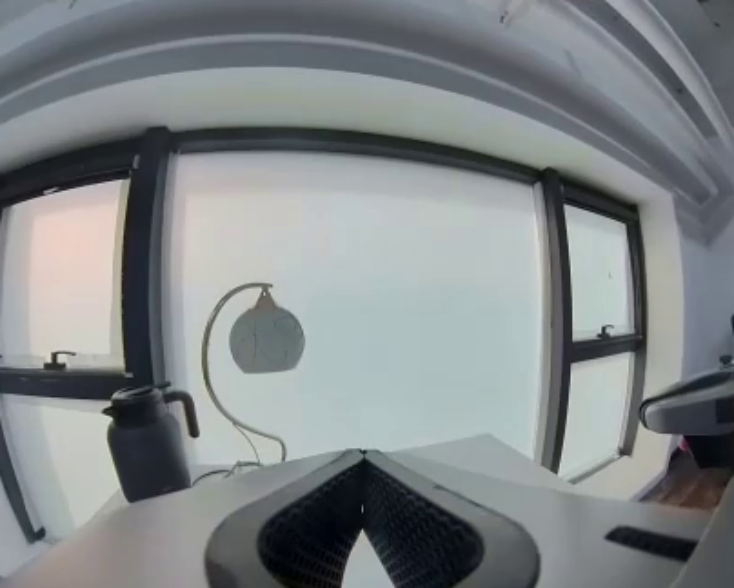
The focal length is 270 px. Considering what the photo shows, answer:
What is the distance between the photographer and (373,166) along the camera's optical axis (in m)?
1.04

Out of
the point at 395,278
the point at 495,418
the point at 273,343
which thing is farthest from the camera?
the point at 495,418

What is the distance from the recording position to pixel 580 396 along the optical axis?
1.23 m

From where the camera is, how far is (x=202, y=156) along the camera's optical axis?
0.89 meters

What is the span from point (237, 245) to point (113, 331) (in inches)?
21.32

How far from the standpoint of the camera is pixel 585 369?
4.081ft

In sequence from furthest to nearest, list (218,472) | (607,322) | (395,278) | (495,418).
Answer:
(607,322)
(495,418)
(395,278)
(218,472)

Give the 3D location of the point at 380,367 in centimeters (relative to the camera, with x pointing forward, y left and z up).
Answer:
(98.5, -5.1, -27.1)

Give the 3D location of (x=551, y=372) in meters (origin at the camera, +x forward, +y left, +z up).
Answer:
(1.163, -0.899, -0.369)

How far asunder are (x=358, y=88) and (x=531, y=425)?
159.4 cm

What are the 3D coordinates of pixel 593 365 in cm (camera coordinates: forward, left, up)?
(126.1, -126.7, -37.7)

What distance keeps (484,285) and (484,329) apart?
18.5 cm

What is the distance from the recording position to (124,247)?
2.365 ft

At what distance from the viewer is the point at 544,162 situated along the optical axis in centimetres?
111.7

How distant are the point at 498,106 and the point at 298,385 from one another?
1.18 metres

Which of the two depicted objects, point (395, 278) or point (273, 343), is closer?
point (273, 343)

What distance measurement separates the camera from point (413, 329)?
102.6 centimetres

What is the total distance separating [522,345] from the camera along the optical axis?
1.17 meters

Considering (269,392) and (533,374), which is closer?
(269,392)

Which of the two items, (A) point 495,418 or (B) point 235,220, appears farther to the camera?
(A) point 495,418

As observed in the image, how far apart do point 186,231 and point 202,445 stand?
0.78m

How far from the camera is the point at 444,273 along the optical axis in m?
1.07

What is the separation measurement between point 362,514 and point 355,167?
1097mm
